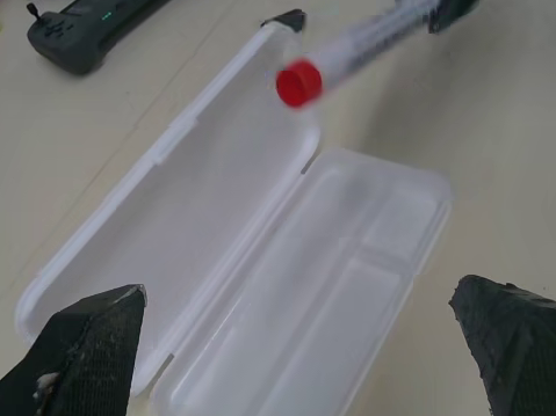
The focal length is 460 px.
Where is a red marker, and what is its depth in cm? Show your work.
Pixel: (312, 75)
Endpoints: (356, 25), (375, 58)
Apparent size = √((375 − 356)² + (58 − 25)²) = 38 px
Actual size ≈ 1.6 cm
Depth = focal length × actual size / apparent size = 460 × 1.6 / 38 = 19.4 cm
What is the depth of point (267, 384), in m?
0.23
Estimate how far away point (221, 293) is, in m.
0.25
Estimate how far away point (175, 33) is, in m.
0.43
